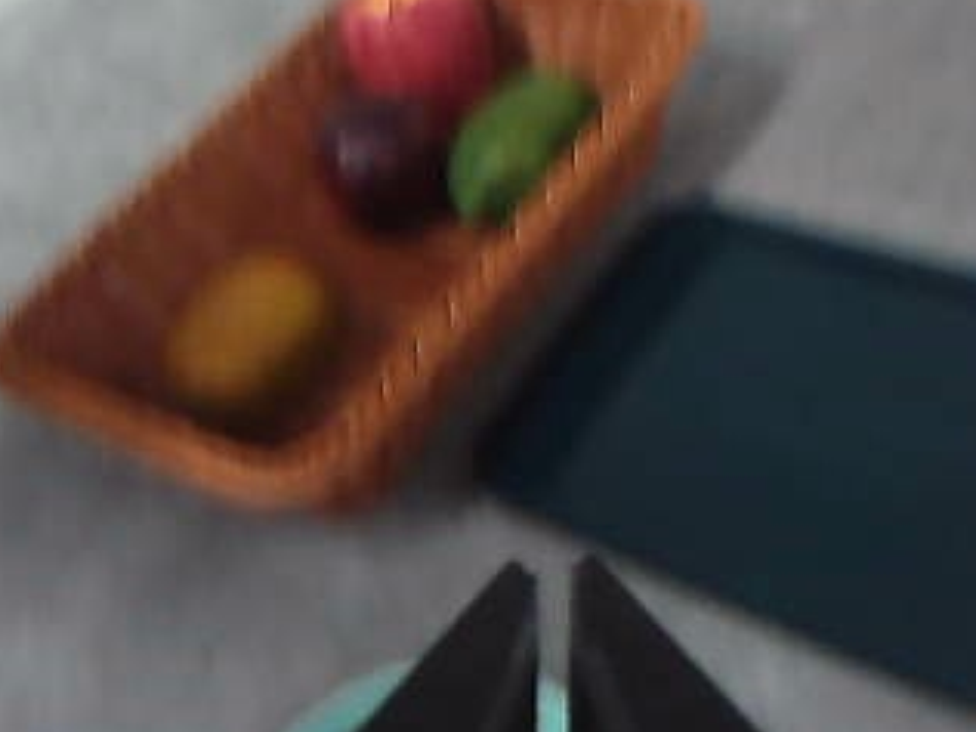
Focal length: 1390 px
From the look of it, the small orange-brown fruit at pixel (251, 328) is 52 centimetres from the camera.
Relative to the camera, the brown woven basket at pixel (356, 421) sits at a depth of 47 centimetres.
Side to side, the width of the small orange-brown fruit at pixel (251, 328) is about 7 centimetres.
From the viewpoint of this photo, the flat dark tray at pixel (937, 480) is 46 centimetres away.
distance from the brown woven basket at pixel (356, 421) to the small orange-brown fruit at pixel (251, 328) is roughly 7 centimetres
